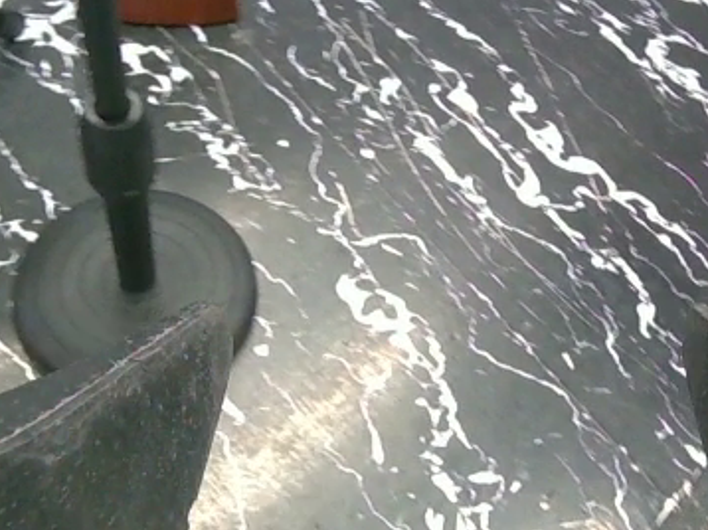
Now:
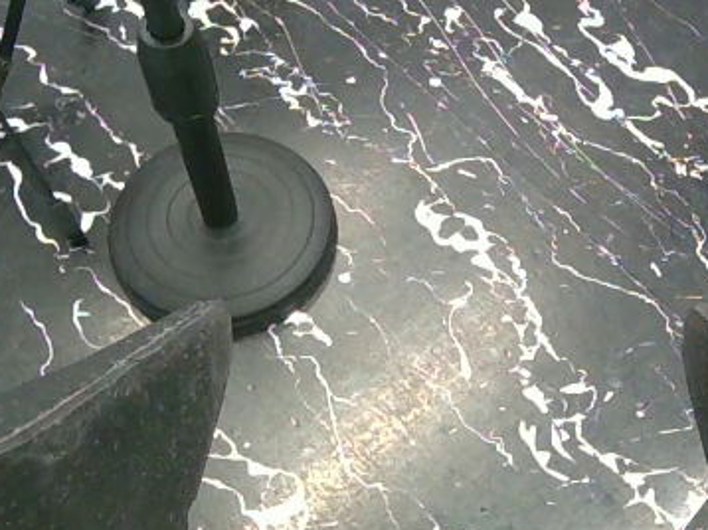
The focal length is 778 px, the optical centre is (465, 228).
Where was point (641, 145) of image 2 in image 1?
[562, 234]
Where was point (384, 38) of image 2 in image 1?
[320, 103]
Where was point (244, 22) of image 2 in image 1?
[176, 72]
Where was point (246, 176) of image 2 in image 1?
[167, 239]
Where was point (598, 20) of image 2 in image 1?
[530, 106]
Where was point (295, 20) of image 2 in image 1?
[230, 75]
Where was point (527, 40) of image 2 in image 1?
[459, 119]
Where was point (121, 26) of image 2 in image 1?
[43, 62]
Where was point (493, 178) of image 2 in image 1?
[417, 257]
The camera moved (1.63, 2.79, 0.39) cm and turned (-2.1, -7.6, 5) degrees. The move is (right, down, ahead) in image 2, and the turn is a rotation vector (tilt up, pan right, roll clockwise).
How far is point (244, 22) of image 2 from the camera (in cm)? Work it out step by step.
Match in image 1: (176, 72)
Lens distortion: small
With the camera's turn undone = (176, 72) rotated by (2.1, 7.6, -5) degrees = (274, 70)
Disparity in y = 70 - 22 = 48 px
Pixels from centre = 70 - 228 = -158 px
Depth = (focal length * move down - pixels from centre * move ahead) / disparity = (778 * 2.79 - (-158) * 0.39) / 48 = (2170.62 - (-61.62)) / 48 = 2232.24 / 48 = 46.5 cm
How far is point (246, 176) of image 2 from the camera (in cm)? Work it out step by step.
Match in image 1: (167, 239)
Lens distortion: small
With the camera's turn undone = (167, 239) rotated by (2.1, 7.6, -5) degrees = (281, 231)
Disparity in y = 231 - 176 = 55 px
Pixels from centre = 231 - 228 = 3 px
Depth = (focal length * move down - pixels from centre * move ahead) / disparity = (778 * 2.79 - 3 * 0.39) / 55 = (2170.62 - 1.17) / 55 = 2169.45 / 55 = 39.4 cm
